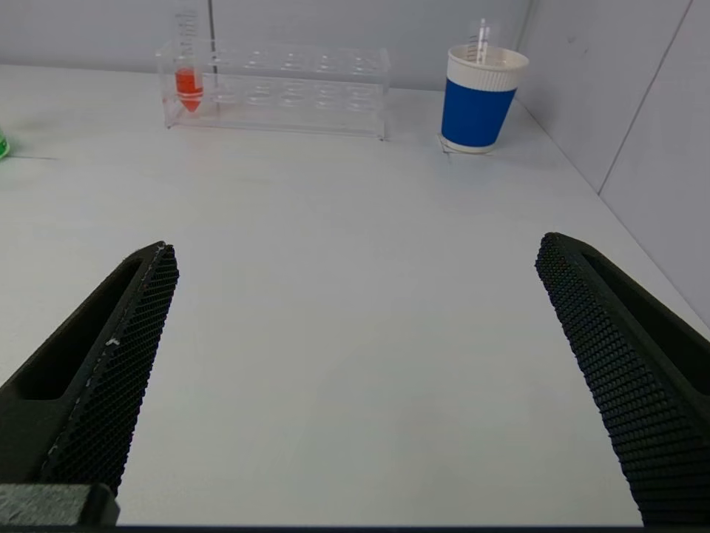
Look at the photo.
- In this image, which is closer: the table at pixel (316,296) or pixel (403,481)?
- Pixel (403,481)
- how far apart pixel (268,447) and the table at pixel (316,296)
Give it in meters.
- 0.112 meters
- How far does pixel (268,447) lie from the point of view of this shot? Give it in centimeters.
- 22.8 centimeters
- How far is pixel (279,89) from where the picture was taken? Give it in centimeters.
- 56.2 centimeters
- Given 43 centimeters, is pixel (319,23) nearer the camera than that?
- No
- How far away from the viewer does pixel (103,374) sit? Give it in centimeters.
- 8.0 centimeters
